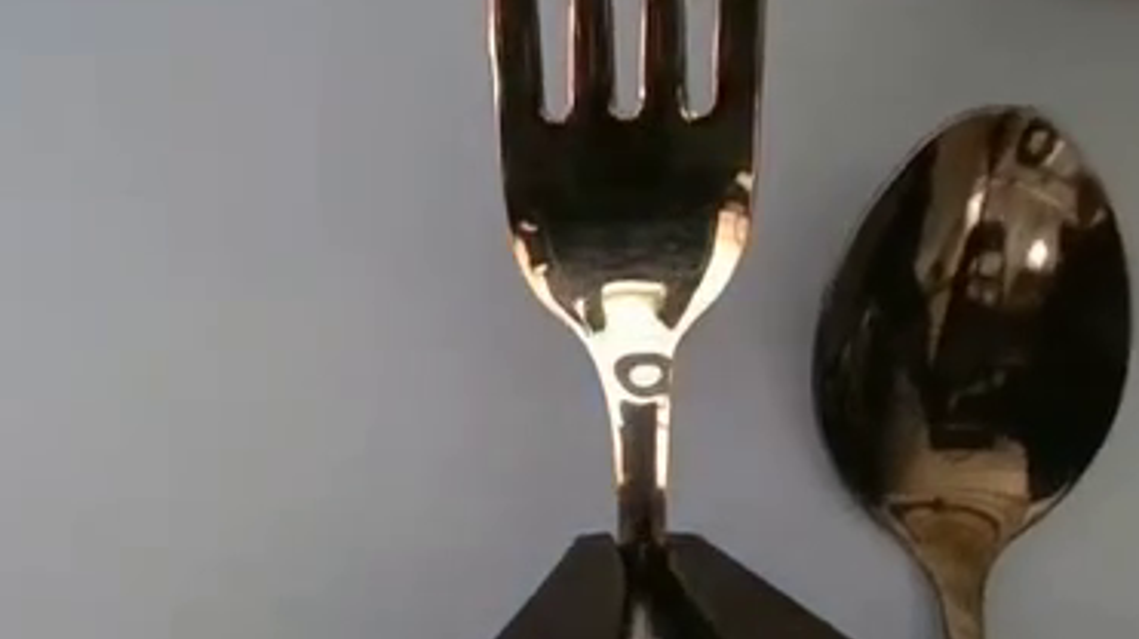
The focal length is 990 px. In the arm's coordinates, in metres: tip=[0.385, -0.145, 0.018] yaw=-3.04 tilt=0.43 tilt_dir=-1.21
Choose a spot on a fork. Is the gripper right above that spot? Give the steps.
Fork: pixel (627, 136)
Going straight down, the gripper lands at: (659, 560)
Error right in the picture: about -0.003 m
Error up in the picture: about 0.044 m
Picture right, in the arm's axes = (cos(yaw), sin(yaw)) = (cos(-3.04), sin(-3.04)) = (-0.995, -0.101)
Picture up, in the arm's axes = (-sin(yaw), cos(yaw)) = (0.101, -0.995)
Move = error right * picture right + error up * picture up = -0.003 * (-0.995, -0.101) + 0.044 * (0.101, -0.995) = (0.007, -0.043) m
Target = tip + move = (0.385, -0.145) + (0.007, -0.043) = (0.392, -0.188) m
Distance to move = sqrt(0.007^2 + (-0.043)^2) = 0.044 m
Lined up (within 0.02 m)? 0.044 >= 0.02, so no
